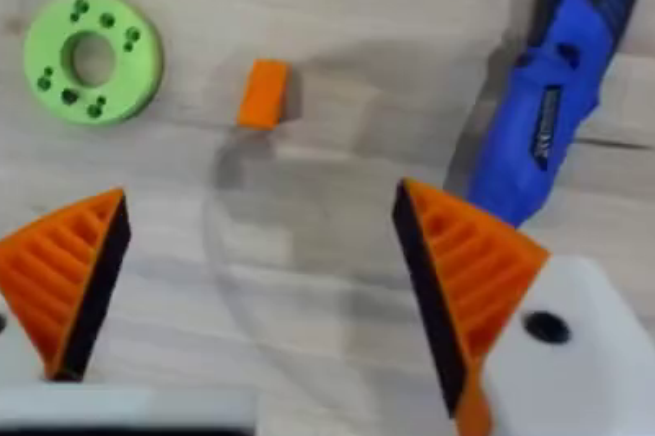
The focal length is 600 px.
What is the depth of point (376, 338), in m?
0.42
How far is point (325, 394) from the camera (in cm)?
42.7
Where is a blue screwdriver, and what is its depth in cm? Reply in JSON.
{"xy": [559, 62], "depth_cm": 34.9}
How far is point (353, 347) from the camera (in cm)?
42.0
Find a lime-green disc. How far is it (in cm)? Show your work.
Location: (93, 56)
Endpoints: (25, 59), (162, 59)
Span in pixels = 162 - 25 = 137 px
Actual span ≈ 9.1 cm
Distance = focal length × actual span / span in pixels = 600 × 9.1 / 137 = 39.9 cm
